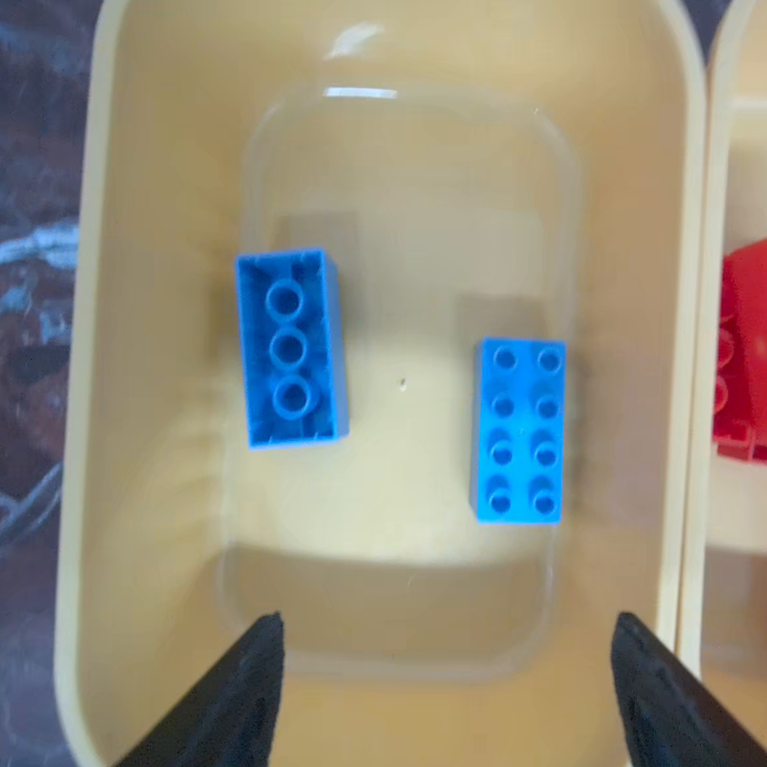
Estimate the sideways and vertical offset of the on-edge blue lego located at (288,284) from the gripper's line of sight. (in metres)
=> left 0.054 meters, up 0.049 meters
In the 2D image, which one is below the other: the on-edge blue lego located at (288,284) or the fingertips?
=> the fingertips
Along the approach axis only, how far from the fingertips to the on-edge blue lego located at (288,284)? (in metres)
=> 0.096 meters
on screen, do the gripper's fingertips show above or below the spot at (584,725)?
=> above
